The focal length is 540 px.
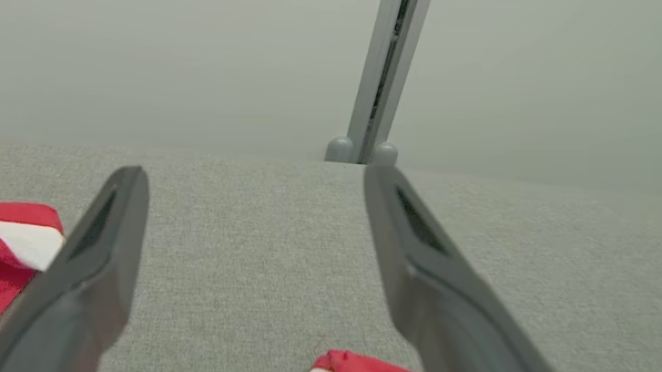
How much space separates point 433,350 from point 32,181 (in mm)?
362

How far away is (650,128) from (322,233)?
0.774 meters

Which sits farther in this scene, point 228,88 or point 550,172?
point 550,172

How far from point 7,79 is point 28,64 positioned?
0.038 m

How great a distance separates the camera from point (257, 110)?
2.594 ft

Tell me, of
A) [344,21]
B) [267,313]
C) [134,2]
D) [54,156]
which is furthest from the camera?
[344,21]

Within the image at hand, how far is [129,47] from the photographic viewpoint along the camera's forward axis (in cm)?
70.2

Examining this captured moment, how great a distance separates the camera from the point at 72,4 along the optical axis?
25.94 inches

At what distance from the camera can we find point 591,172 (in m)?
0.957

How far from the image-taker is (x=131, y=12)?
2.231 ft

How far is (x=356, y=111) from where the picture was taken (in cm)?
82.2

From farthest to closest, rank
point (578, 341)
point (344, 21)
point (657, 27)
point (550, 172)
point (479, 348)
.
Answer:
point (550, 172) → point (657, 27) → point (344, 21) → point (578, 341) → point (479, 348)

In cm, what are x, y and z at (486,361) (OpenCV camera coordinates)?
(1.9, 2.2, 7.1)

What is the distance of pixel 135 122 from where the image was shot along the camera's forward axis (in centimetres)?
76.4

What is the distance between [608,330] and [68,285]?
0.348 meters

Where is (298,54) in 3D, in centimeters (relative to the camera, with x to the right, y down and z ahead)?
(-4.7, -18.5, 75.7)

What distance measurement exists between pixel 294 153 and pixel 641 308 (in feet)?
1.795

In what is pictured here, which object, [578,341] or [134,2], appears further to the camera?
[134,2]

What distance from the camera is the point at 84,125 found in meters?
0.752

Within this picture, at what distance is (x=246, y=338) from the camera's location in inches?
10.91

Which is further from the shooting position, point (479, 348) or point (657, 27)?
point (657, 27)

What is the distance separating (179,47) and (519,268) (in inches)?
20.93

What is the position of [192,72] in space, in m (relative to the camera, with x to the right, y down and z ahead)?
(-0.197, -0.159, 0.741)
